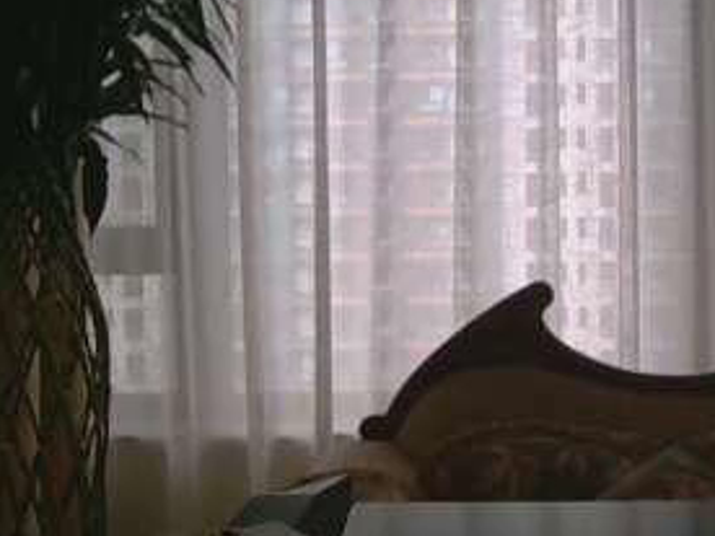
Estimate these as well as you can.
### How much farther off is the spot at (317, 415) than the spot at (433, 387)?
2.2 feet

### does the spot at (252, 156) exceed 20 feet in distance from the camera
True or false?
False

### Report the depth value at the spot at (211, 332).
8.7 feet

### Which one is deeper in the image, the spot at (58, 211) or the spot at (576, 172)?
The spot at (576, 172)

### Work out how far the spot at (400, 125) is from the camera's viewpoint.
8.3 feet

### What is the direct line distance between the spot at (317, 415) and the spot at (211, 332)?
1.1 feet

### Give the 3D distance separating the spot at (252, 156) and the spot at (576, 172).
2.6 feet

